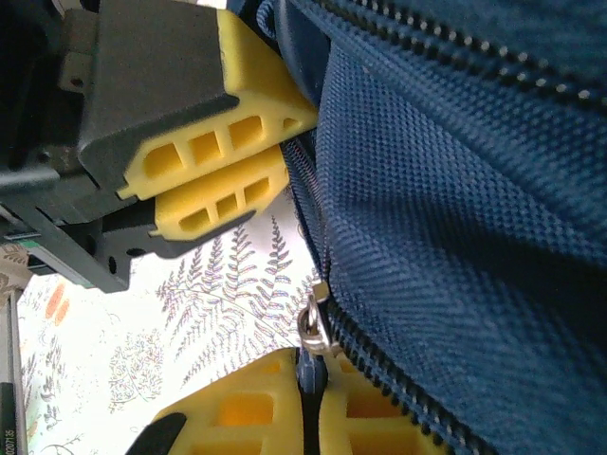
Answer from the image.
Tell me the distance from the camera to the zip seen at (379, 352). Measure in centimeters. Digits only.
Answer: 6.5
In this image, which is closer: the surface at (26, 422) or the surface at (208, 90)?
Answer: surface at (208, 90)
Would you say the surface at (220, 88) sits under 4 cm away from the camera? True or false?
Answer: false
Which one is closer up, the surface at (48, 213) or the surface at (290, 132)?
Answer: surface at (48, 213)
